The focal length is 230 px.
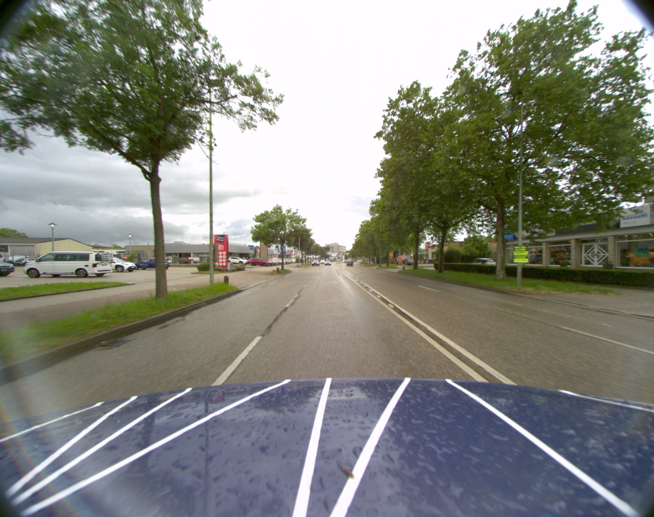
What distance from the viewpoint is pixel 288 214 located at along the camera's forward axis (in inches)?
1134

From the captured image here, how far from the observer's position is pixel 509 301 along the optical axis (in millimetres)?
9989

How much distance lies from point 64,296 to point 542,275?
27.1m

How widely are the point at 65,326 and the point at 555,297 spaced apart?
1691 centimetres

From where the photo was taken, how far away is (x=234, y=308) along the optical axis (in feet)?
28.1

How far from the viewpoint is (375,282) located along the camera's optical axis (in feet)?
56.2

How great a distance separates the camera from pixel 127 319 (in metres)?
6.14

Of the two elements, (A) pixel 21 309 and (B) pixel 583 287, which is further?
(B) pixel 583 287

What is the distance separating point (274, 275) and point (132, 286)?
12.5 meters

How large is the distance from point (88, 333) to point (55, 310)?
4.40 metres

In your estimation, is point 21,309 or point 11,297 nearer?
point 21,309

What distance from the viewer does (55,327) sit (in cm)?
532

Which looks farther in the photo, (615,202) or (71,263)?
(71,263)

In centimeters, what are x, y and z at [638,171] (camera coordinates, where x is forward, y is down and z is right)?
(1004, -377, 1356)

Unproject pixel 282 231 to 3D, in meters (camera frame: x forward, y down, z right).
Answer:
(27.22, -3.10, -5.18)

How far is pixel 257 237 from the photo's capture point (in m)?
27.0

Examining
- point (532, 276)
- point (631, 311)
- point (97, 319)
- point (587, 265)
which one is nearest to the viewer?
point (97, 319)

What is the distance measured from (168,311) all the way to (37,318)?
130 inches

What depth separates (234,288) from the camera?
12.6 m

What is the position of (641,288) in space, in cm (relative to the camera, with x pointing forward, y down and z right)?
(1094, 145, 1505)

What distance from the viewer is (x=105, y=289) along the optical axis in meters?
12.0

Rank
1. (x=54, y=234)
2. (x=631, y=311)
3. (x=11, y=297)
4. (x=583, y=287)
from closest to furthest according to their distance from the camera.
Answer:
(x=631, y=311) → (x=11, y=297) → (x=583, y=287) → (x=54, y=234)

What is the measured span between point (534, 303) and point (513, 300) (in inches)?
29.8
